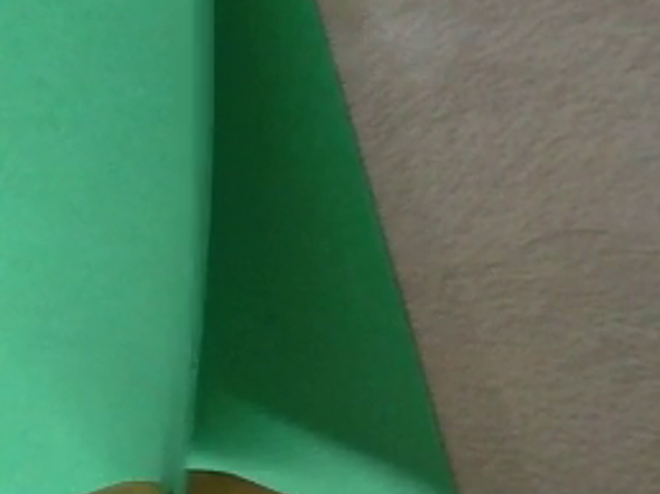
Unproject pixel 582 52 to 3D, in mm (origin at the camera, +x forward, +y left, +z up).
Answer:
(70, -17, 13)

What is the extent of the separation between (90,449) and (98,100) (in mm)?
52

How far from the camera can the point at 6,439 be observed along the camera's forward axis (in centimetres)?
13.7

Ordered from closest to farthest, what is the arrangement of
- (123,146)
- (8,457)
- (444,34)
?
(444,34) < (123,146) < (8,457)

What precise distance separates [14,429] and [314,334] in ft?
0.195

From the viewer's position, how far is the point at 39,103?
0.099 meters

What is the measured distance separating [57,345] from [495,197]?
0.203 feet

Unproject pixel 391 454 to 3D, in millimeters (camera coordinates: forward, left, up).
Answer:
(99, -5, -19)

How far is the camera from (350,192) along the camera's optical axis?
0.280 ft

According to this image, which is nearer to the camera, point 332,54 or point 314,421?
point 332,54

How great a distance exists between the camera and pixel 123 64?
3.55 inches

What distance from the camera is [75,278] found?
0.110m

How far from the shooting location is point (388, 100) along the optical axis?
0.080 m

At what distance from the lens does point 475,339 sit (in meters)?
0.088

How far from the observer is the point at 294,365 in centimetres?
9.9

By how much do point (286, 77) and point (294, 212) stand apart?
0.51 inches

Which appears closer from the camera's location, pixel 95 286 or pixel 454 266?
pixel 454 266

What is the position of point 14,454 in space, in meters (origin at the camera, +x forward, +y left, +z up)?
(0.138, 0.044, -0.029)

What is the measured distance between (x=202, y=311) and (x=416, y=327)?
0.073ft

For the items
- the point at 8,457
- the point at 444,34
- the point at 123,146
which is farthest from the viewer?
the point at 8,457

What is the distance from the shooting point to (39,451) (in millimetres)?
134

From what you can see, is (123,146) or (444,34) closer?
(444,34)
